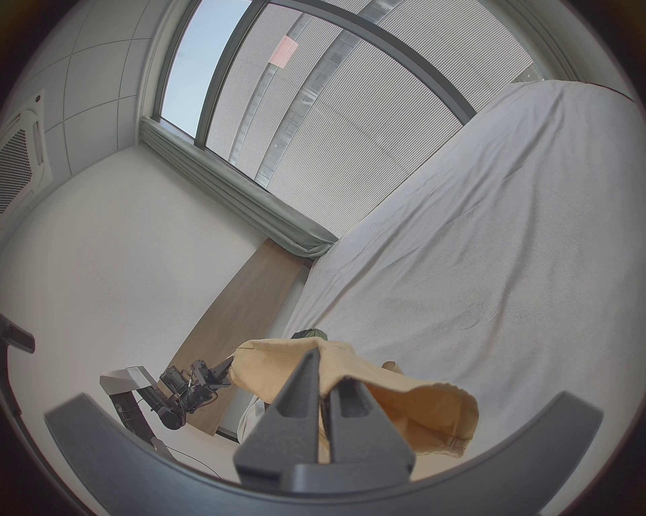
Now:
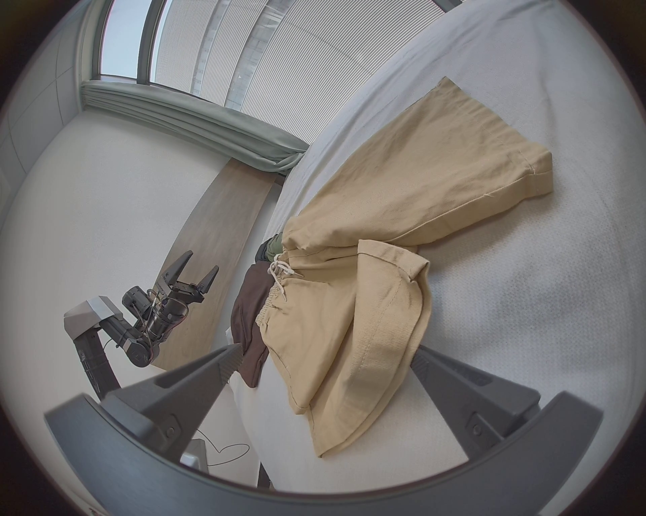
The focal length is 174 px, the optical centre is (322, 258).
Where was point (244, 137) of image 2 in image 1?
[283, 224]
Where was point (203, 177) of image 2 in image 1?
[241, 250]
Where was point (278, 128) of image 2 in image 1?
[312, 220]
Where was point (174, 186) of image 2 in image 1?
[216, 253]
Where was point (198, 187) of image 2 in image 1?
[236, 259]
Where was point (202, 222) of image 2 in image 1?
[238, 293]
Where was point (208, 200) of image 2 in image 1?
[245, 274]
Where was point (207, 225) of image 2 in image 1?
[242, 298]
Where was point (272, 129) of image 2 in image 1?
[307, 220]
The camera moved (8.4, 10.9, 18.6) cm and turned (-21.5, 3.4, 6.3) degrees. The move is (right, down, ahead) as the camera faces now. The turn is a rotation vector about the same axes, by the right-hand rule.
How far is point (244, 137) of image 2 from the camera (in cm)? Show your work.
Match in image 1: (283, 224)
Lens distortion: too large to triangulate
Depth ≈ 99.9 cm
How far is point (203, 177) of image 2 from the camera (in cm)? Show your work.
Match in image 1: (241, 250)
Lens distortion: too large to triangulate
Depth ≈ 102.0 cm
